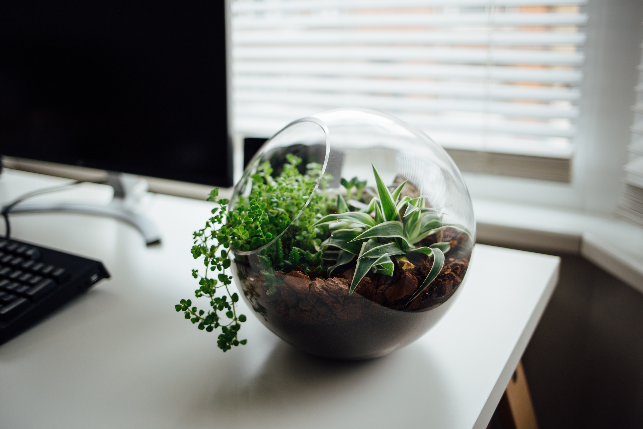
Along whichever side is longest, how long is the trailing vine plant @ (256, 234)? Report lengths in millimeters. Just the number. 190
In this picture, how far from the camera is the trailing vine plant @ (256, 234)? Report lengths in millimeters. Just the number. 509
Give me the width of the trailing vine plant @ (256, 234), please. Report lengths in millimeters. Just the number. 124
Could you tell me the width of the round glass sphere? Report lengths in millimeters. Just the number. 233
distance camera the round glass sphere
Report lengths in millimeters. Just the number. 498
